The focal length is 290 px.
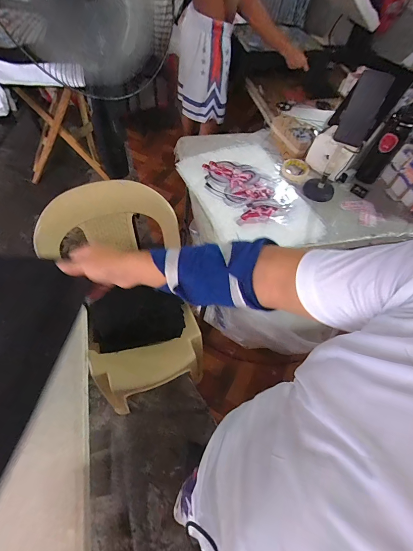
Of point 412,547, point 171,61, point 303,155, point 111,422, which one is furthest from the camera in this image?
point 171,61

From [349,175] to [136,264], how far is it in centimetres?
99.2

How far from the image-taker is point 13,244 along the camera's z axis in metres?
1.92

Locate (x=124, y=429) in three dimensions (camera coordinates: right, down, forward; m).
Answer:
(-0.374, 0.704, 1.307)

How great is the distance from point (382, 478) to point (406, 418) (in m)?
0.04

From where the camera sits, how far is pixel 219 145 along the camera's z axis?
1.19 metres

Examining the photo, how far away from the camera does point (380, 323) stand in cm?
26.2

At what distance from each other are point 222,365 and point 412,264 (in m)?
1.36

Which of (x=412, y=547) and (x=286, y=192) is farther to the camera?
(x=286, y=192)

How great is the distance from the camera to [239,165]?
1.12 m

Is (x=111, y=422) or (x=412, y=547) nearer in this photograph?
(x=412, y=547)

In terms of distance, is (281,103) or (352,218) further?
(281,103)

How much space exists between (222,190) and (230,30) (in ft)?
3.58

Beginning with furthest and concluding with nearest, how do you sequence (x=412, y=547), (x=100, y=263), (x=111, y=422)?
(x=111, y=422) > (x=100, y=263) > (x=412, y=547)

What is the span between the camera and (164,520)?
1162 millimetres

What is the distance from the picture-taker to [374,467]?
18.4 cm

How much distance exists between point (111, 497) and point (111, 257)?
1.23 meters

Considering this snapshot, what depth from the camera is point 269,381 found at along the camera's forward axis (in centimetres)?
152.8

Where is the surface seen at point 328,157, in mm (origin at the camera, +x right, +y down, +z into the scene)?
(462, -447, 1085)

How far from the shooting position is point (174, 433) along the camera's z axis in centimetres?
134.8

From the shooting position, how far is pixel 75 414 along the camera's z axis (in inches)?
24.54

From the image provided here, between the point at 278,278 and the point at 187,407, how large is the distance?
121.8 centimetres

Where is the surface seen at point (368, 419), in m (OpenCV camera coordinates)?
(0.120, 0.106, 0.211)
